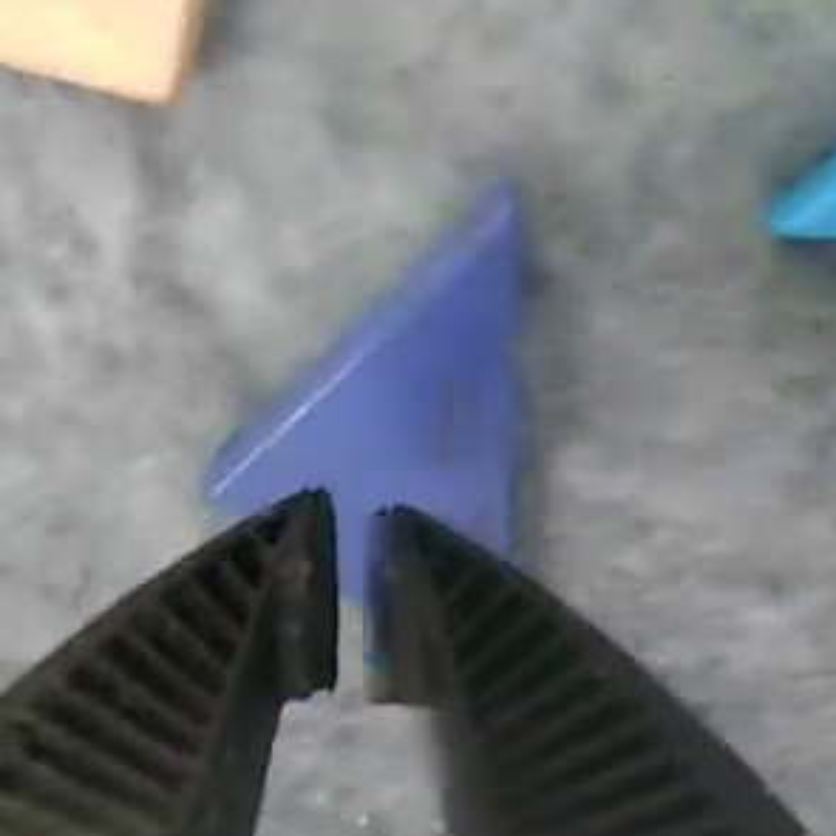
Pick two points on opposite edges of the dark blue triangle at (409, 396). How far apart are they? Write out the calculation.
Actual size ≈ 2.8 cm
Opposite edges: (347, 332), (512, 504)
Apparent size = √((512 - 347)² + (504 - 332)²) = 238 px
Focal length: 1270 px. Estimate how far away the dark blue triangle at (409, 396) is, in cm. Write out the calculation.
Distance from the camera = focal length × actual size / apparent size = 1270 × 2.8 / 238 = 14.9 cm
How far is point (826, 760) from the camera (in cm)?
16.6
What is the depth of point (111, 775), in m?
0.088
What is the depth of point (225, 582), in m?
0.111
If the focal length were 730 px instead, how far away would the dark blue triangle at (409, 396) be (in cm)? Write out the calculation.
Distance from the camera = focal length × actual size / apparent size = 730 × 2.8 / 238 = 8.6 cm
